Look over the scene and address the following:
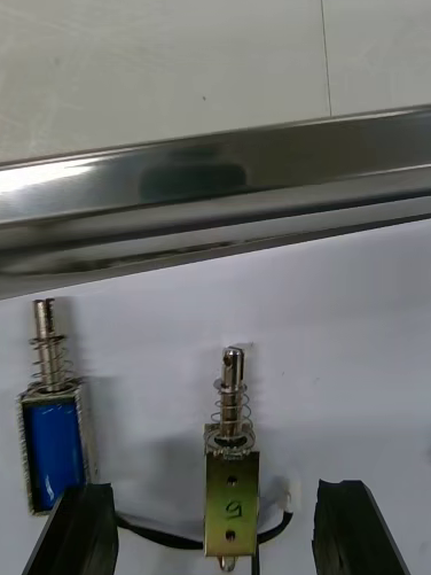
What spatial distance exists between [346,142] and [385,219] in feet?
0.121

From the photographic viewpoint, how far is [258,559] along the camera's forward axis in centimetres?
13.0

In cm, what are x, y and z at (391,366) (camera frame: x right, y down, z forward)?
(4.9, 2.2, 12.5)

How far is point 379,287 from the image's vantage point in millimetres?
121

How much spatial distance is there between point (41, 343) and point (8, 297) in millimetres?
16

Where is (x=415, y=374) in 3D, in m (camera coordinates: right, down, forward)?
(0.056, 0.024, 0.126)

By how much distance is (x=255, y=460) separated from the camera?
0.367ft

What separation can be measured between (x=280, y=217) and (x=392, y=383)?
57 mm

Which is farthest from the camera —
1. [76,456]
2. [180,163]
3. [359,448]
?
[359,448]

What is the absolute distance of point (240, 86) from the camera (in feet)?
0.369

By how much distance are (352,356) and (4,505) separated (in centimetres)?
10.5

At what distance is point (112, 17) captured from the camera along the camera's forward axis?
0.355ft

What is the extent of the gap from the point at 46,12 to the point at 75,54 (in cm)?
1.2

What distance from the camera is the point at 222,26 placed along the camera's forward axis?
0.110m

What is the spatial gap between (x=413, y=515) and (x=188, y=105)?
133mm

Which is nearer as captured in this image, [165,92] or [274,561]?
[165,92]

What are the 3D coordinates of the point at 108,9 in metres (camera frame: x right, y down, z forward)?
(-0.026, -0.067, 0.108)

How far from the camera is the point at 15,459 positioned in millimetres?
122

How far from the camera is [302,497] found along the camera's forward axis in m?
0.130

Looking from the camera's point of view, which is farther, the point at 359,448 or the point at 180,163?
the point at 359,448

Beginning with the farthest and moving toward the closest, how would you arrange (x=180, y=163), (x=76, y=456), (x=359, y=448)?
(x=359, y=448) > (x=76, y=456) > (x=180, y=163)

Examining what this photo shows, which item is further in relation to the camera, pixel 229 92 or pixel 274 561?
pixel 274 561

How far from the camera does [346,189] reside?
98mm
